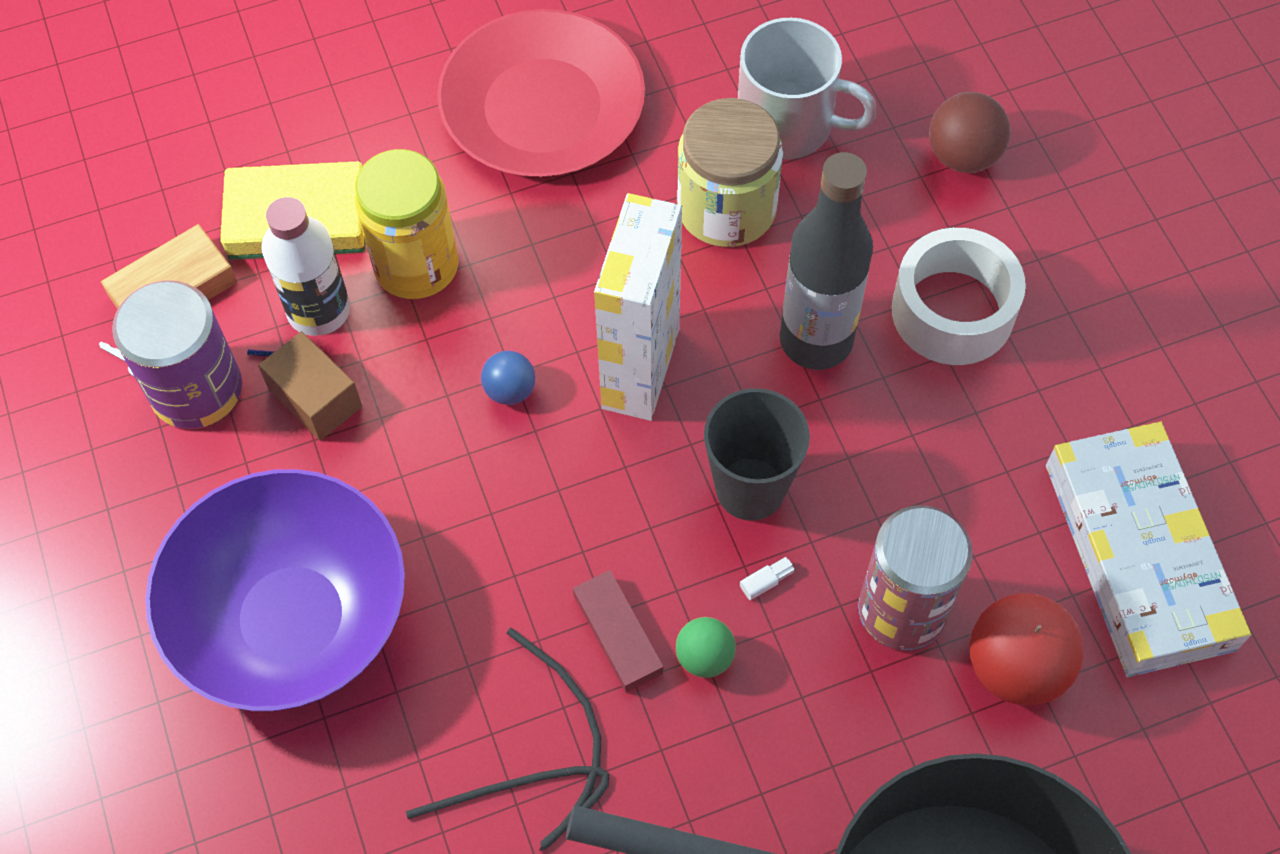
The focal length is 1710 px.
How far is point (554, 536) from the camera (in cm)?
130.5
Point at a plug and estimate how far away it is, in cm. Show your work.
Position in the image: (766, 578)
Edges: (743, 591), (791, 564)
Span in the image = sqrt((791 - 743)^2 + (591 - 564)^2) = 55 px
Actual span: about 4.2 cm
Depth = focal length * actual span / span in the image = 1710 * 4.2 / 55 = 130.6 cm
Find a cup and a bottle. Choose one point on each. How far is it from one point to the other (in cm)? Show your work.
Cup: pixel (755, 450), depth: about 131.8 cm
Bottle: pixel (304, 268), depth: about 130.0 cm
Difference across the image: about 37.1 cm
Depth difference = 131.8 - 130.0 = 1.8 cm
Distance = sqrt(difference across the image^2 + depth difference^2) = sqrt(37.1^2 + 1.8^2) = 37.1 cm
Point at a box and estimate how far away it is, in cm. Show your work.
Position in the image: (1146, 549)
Edges: (1104, 434), (1191, 661)
Span in the image = sqrt((1191 - 1104)^2 + (661 - 434)^2) = 243 px
Actual span: about 18.1 cm
Depth = focal length * actual span / span in the image = 1710 * 18.1 / 243 = 127.4 cm
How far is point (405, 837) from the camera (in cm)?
120.3
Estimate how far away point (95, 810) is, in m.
1.213
